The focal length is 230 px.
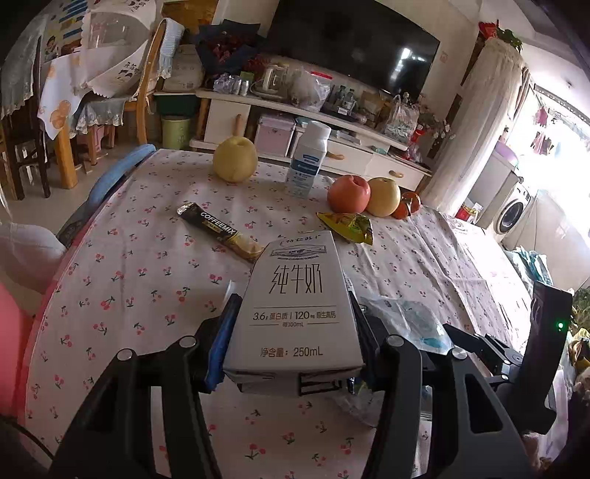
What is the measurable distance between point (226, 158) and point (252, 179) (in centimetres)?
7.4

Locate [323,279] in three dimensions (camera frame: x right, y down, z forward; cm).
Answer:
(1.8, 2.1, 12.3)

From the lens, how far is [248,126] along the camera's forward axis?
1265mm

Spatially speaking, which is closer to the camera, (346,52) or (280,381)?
(280,381)

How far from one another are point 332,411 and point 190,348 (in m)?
0.165

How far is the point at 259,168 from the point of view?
0.449 metres

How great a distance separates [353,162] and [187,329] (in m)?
1.517

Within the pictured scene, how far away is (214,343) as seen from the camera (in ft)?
0.259

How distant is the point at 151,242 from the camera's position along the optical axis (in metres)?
0.241

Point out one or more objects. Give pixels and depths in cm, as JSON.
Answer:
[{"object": "coffee sachet", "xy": [221, 230], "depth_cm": 27.5}, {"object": "cherry-print tablecloth", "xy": [147, 294], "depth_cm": 19.3}]

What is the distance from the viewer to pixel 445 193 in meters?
1.544

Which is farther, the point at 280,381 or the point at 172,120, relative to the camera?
the point at 172,120

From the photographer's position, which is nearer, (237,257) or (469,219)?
(237,257)

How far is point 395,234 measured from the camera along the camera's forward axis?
41.5cm

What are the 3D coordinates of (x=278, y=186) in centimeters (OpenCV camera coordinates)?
(-2.3, -10.2, 41.7)

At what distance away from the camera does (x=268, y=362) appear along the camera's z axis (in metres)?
0.075

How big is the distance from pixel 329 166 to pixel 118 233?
140.6 cm

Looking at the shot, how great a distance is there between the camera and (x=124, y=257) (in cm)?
21.1
